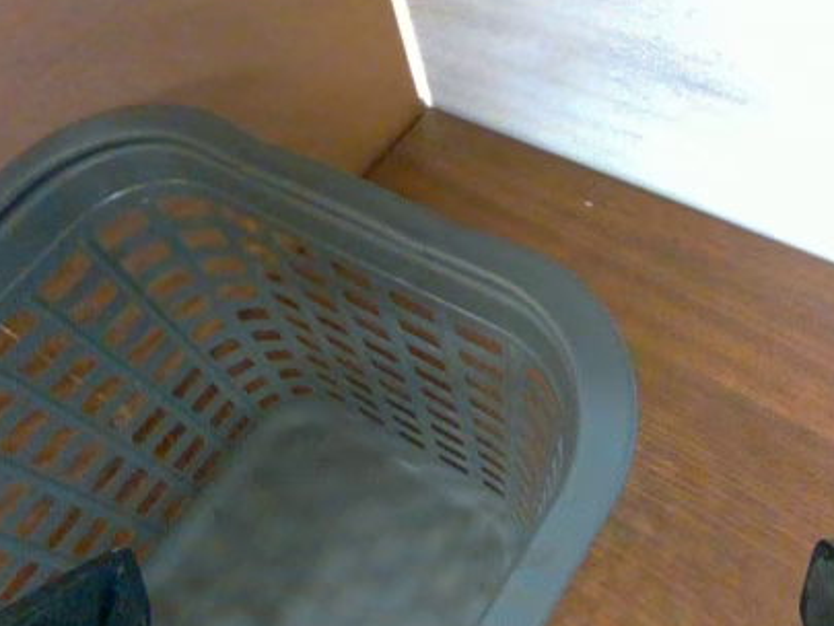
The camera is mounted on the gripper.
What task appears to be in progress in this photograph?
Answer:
Possibly reaching towards an empty basket
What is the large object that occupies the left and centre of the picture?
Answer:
A grey plastic basket
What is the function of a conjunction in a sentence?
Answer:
A conjunction joins words, phrases or clauses together.
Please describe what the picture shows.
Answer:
An empty grey plastic basket with perforated sides rests on a brown wood-grain surface, with a pale surface at the upper right and dark gripper tips at the lower edges.
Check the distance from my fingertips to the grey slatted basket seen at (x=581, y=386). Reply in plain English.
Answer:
About 124 mm straight-line.
